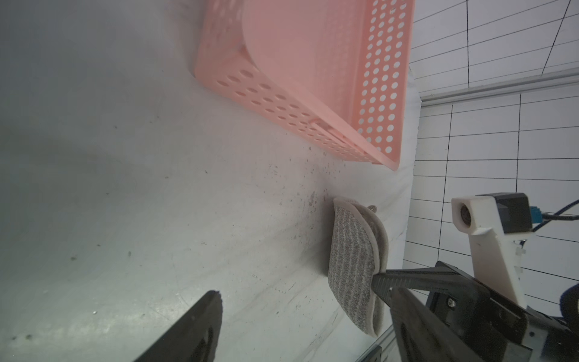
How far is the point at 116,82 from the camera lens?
117mm

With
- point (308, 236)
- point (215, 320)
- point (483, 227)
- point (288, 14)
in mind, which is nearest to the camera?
point (215, 320)

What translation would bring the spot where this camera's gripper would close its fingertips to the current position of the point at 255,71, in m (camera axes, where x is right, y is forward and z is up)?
(-0.022, 0.013, 0.105)

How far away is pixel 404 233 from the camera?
0.68 metres

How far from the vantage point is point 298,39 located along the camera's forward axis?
8.96 inches

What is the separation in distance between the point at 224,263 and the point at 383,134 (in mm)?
252

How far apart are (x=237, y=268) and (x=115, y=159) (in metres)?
0.12

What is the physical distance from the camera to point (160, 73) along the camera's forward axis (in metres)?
0.13

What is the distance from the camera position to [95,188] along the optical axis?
0.373ft

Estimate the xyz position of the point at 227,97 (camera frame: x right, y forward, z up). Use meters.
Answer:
(-0.057, 0.166, 0.064)

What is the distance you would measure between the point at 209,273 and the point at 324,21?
11.86 inches

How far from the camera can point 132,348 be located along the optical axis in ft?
0.43

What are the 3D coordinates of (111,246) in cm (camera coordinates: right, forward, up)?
(-11.0, 12.1, -3.7)

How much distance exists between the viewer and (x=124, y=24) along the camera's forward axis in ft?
0.39

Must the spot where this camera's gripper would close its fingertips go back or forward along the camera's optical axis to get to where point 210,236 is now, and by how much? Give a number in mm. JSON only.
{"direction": "forward", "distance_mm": 72}

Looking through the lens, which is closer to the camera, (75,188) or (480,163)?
(75,188)

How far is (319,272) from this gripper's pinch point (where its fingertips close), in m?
0.22

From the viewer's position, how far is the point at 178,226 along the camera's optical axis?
0.484 feet

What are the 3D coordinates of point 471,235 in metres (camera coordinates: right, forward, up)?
(0.153, 0.178, -0.045)

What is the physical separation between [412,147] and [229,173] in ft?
2.22

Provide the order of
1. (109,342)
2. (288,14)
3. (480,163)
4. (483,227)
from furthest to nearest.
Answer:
1. (480,163)
2. (288,14)
3. (483,227)
4. (109,342)

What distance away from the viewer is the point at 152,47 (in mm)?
128

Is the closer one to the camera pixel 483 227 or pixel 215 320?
pixel 215 320

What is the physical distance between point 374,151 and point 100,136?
0.21 metres

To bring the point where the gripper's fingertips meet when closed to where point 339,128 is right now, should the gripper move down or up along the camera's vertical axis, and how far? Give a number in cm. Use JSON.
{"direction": "up", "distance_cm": 8.8}

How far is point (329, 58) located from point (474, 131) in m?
0.62

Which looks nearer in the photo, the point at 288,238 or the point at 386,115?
the point at 288,238
